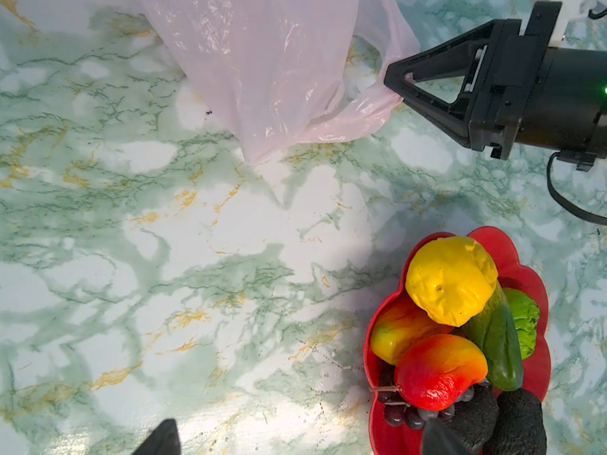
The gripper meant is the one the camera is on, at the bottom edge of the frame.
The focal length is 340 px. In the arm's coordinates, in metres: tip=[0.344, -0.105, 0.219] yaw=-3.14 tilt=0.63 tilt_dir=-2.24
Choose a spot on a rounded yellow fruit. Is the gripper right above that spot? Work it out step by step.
Rounded yellow fruit: at (453, 272)
Going straight down, the gripper lands at: (193, 314)
Offset right in the image ≈ 0.193 m
Offset up in the image ≈ 0.033 m
Image right, in the arm's axes = (cos(yaw), sin(yaw)) = (cos(-3.14), sin(-3.14)) = (-1.000, -0.002)
Image up, in the arm's axes = (-sin(yaw), cos(yaw)) = (0.002, -1.000)
Move = offset right · image right + offset up · image up = 0.193 · (-1.000, -0.002) + 0.033 · (0.002, -1.000) = (-0.193, -0.033) m
New position = tip + move = (0.344, -0.105) + (-0.193, -0.033) = (0.151, -0.138) m
Length of the move = √((-0.193)² + (-0.033)²) = 0.196 m
Lined up (within 0.02 m)? 0.196 ≥ 0.02, so no
